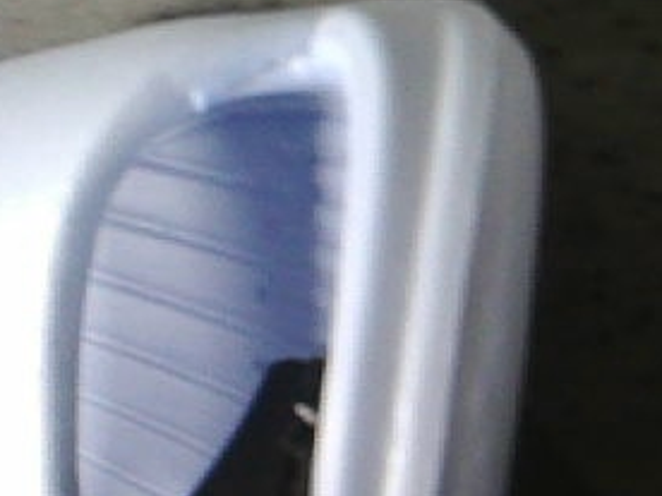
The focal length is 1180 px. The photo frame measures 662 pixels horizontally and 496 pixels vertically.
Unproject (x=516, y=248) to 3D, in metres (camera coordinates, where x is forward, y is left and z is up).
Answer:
(0.084, -0.013, 0.000)

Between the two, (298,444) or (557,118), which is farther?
(557,118)

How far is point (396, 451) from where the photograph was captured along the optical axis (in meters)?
0.083

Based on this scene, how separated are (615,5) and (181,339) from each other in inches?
2.72

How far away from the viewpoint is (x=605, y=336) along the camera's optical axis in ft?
0.459

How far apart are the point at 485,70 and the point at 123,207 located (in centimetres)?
8.0

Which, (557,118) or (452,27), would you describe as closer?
(452,27)

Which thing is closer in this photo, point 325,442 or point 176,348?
point 325,442

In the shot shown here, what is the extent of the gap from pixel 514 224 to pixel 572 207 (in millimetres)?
62

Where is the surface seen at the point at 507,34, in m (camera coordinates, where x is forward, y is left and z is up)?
(0.092, -0.014, 0.017)

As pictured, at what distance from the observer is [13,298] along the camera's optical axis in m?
0.126

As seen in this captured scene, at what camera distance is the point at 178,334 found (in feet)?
0.510

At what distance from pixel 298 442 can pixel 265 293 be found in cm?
4.9

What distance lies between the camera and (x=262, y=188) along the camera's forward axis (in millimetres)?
140

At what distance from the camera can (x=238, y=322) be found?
0.486ft

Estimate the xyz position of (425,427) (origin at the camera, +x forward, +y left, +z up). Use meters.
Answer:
(0.085, -0.007, -0.013)

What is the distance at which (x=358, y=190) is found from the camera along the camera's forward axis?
0.273ft

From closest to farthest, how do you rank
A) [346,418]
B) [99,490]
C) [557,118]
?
[346,418] → [557,118] → [99,490]

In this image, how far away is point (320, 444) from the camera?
3.45 inches

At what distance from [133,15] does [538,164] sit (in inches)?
5.33

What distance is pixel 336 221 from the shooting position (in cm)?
13.3

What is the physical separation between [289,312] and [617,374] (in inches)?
1.54

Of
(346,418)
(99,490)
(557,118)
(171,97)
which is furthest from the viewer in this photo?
(99,490)
